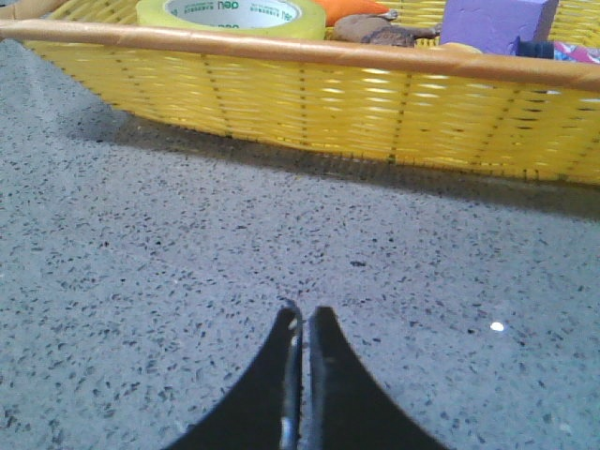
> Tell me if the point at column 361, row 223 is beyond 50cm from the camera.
no
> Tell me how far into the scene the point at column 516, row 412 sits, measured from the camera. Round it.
14cm
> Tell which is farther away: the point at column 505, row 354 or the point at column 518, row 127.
the point at column 518, row 127
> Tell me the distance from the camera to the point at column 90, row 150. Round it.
25cm
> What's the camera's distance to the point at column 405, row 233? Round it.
21cm
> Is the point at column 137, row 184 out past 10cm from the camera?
yes
